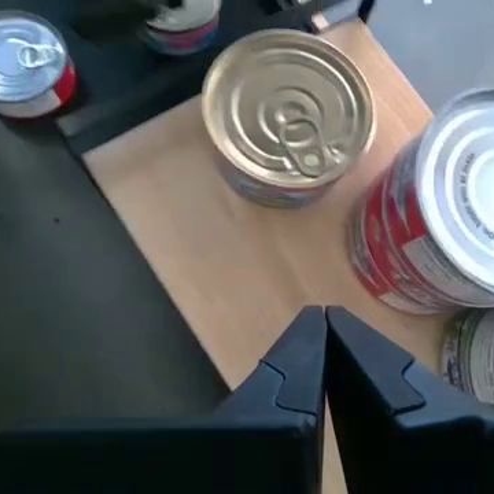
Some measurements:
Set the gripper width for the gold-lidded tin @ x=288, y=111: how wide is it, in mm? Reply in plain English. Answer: Best guess: 81 mm.
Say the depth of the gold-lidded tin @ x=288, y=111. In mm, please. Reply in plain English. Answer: 220 mm or so.
